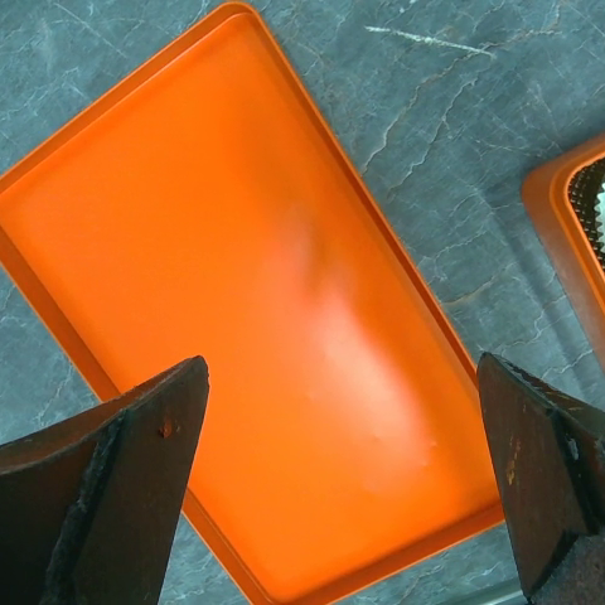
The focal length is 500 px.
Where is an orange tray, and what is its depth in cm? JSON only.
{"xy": [195, 217], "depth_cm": 28.1}
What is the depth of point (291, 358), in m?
0.294
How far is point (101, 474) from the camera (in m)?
0.085
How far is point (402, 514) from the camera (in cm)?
30.8
